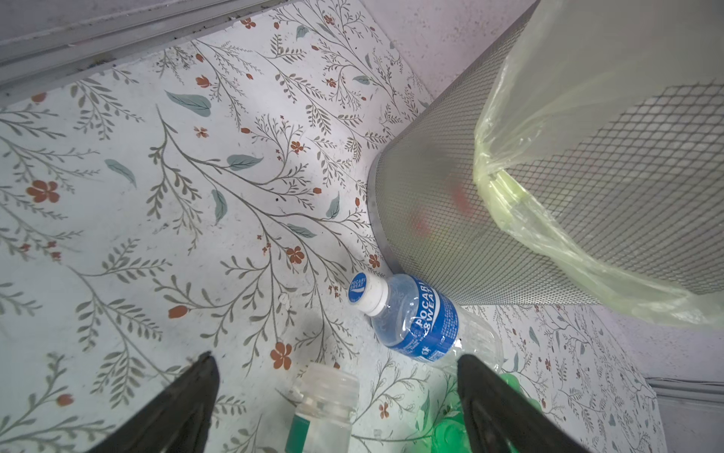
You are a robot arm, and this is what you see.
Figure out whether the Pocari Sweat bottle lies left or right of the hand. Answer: In this image, the Pocari Sweat bottle sits on the gripper's right.
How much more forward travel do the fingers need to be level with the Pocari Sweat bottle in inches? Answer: Along where the gripper points, the separation between its tips and the Pocari Sweat bottle is 3.2 inches.
